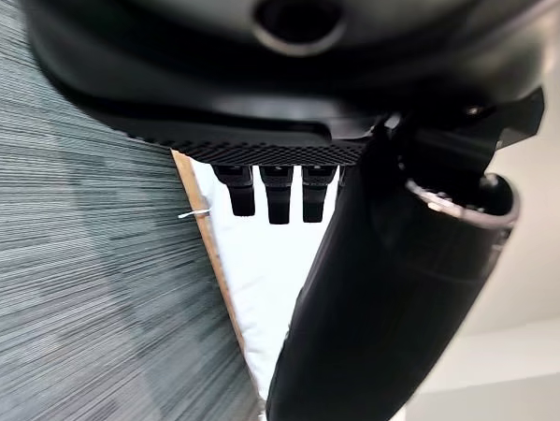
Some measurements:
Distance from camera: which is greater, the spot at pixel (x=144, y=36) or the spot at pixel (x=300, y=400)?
The spot at pixel (x=300, y=400).
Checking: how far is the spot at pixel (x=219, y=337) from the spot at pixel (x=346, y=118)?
Approximately 1120 millimeters.
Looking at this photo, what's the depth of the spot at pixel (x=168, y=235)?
Approximately 980 millimeters.
